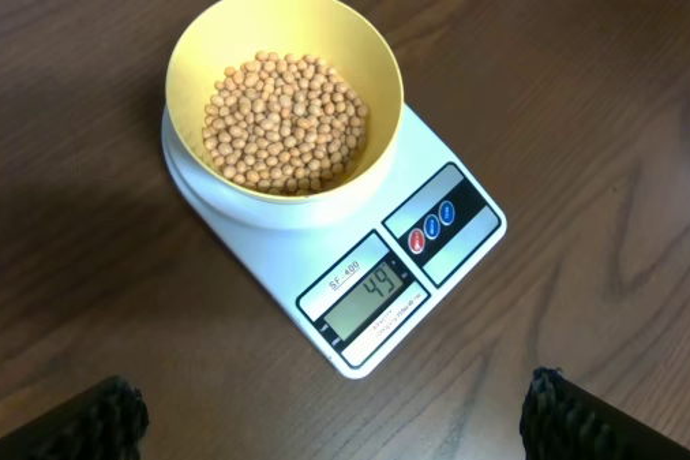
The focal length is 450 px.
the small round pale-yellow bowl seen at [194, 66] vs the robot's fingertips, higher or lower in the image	Higher.
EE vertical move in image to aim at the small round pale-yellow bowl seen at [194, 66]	Up.
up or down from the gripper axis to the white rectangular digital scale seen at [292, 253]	Down.
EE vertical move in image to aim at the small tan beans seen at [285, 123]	Up.
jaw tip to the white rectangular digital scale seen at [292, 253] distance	17.3 cm.
